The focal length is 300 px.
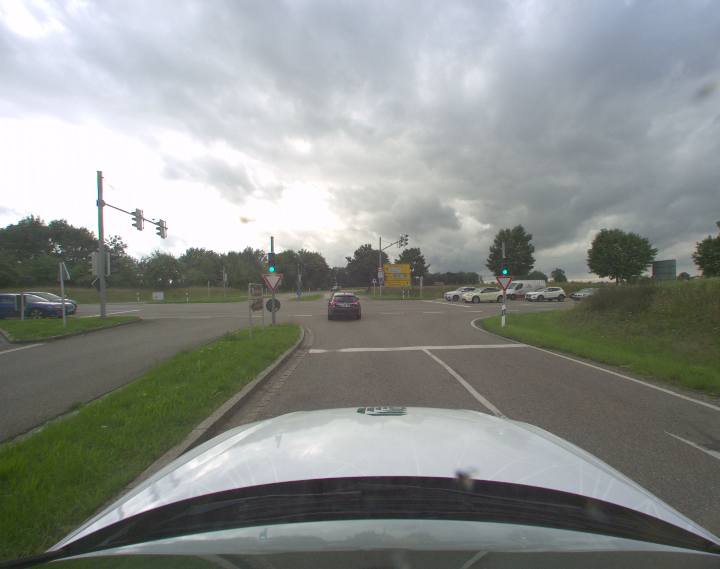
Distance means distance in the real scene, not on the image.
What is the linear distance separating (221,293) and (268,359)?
175 ft

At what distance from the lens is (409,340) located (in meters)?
9.69

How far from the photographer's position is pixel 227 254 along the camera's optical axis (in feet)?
265

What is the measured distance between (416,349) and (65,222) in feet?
242

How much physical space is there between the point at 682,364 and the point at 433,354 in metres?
5.05

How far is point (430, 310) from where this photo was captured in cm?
2212

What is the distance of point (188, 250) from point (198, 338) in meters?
72.5

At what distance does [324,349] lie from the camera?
8.60 meters

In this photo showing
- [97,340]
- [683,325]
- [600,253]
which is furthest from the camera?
[600,253]

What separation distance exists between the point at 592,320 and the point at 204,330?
15713 mm

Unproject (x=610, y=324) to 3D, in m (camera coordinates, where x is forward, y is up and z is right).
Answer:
(10.07, -1.38, 8.74)

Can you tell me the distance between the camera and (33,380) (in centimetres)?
628

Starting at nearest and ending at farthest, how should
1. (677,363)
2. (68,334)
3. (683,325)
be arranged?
(677,363) < (683,325) < (68,334)

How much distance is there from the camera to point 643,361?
571 cm

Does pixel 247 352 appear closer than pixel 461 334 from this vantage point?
Yes

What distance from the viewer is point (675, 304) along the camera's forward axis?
28.7ft

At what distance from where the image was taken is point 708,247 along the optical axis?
49016 mm

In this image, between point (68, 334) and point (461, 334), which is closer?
point (461, 334)

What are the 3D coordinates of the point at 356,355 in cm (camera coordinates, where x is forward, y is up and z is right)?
(760, -175, -7)

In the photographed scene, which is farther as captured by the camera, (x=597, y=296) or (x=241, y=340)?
(x=597, y=296)

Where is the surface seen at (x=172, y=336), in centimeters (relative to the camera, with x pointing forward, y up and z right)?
(1180, -195, -698)

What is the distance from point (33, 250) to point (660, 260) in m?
101

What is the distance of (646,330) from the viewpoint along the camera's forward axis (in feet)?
28.0
